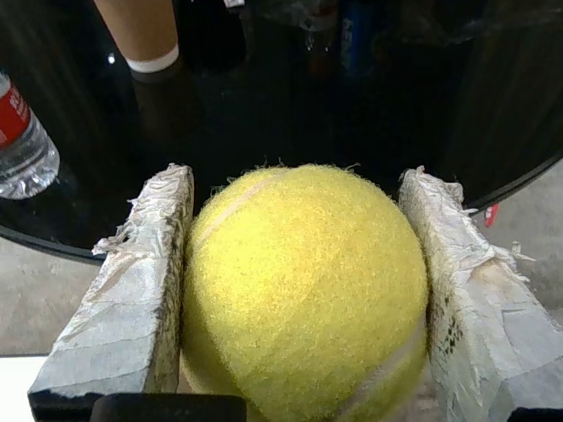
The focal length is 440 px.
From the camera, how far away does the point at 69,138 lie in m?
0.41

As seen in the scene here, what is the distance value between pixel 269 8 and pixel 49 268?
640 mm

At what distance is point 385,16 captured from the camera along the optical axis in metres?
0.49

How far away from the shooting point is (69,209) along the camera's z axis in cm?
35.9

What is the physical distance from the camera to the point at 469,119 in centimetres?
39.7

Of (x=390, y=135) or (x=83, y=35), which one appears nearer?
(x=390, y=135)

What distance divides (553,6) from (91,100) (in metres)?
0.50

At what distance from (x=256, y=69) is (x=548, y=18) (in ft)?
1.02

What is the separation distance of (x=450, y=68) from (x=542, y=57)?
90mm

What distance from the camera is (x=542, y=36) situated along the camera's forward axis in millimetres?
454

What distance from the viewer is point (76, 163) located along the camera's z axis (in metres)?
0.39

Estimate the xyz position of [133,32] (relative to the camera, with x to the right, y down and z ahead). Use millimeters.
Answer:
(-145, -173, 418)

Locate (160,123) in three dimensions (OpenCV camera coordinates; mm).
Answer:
(-117, -84, 416)

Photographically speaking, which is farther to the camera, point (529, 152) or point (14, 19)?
point (14, 19)

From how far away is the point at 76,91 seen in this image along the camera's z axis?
0.45 metres

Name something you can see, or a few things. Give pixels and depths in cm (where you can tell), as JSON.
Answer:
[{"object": "fuzzy yellow-green tennis ball", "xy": [300, 291]}, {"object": "round black table", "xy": [506, 131], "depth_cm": 38.6}]

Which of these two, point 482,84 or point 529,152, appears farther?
point 482,84

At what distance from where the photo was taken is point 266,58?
0.46m
